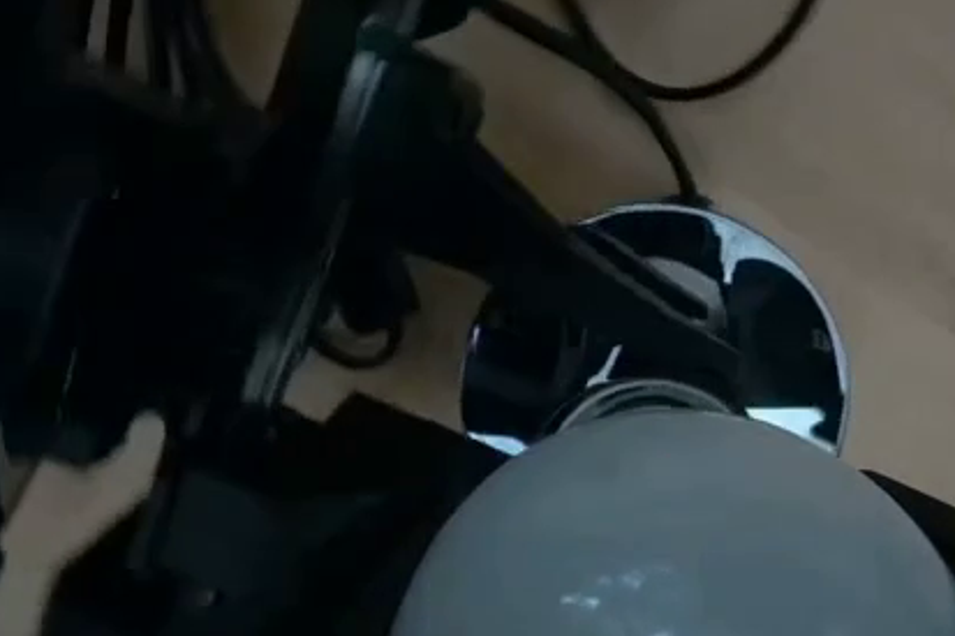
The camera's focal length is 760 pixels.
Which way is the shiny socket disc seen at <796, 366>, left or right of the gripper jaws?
Right.
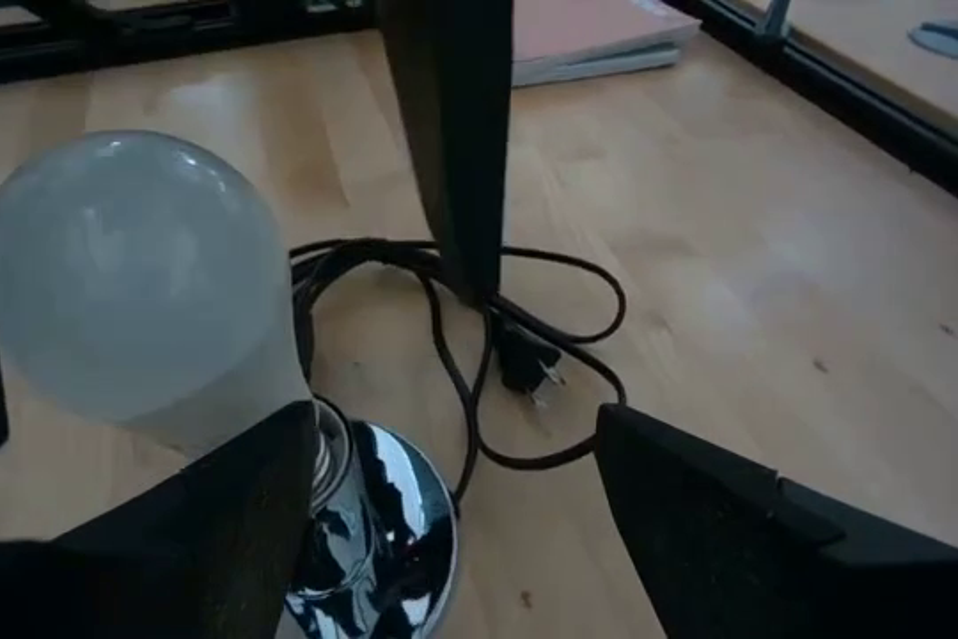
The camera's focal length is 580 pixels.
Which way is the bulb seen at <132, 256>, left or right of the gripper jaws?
Left.
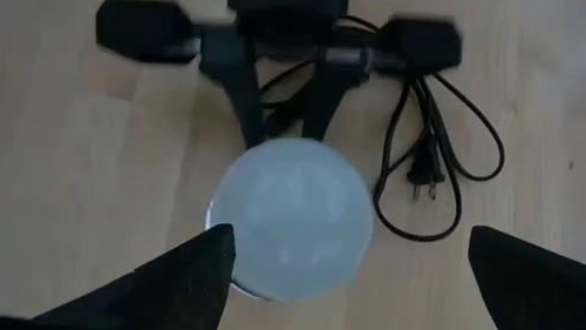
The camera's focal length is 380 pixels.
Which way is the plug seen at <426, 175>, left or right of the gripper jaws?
Right.
